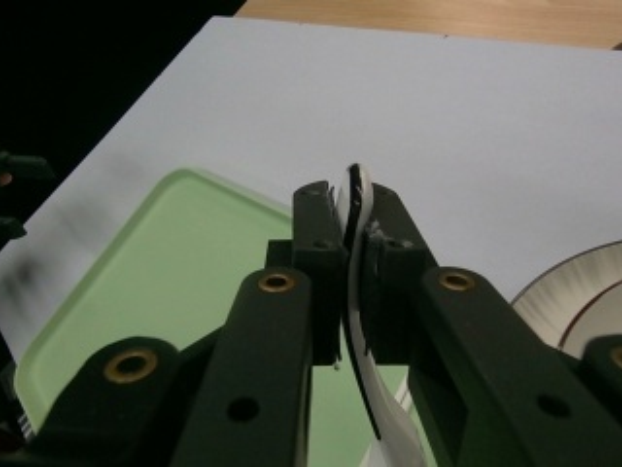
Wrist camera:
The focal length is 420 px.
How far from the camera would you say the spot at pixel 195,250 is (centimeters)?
39.2
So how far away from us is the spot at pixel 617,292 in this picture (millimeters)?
163
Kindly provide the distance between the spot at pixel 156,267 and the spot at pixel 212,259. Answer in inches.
2.8
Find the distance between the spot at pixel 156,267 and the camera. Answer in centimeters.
40.6
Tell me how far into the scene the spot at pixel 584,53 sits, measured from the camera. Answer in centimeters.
31.0
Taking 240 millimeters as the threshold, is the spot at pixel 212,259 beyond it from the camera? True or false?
true
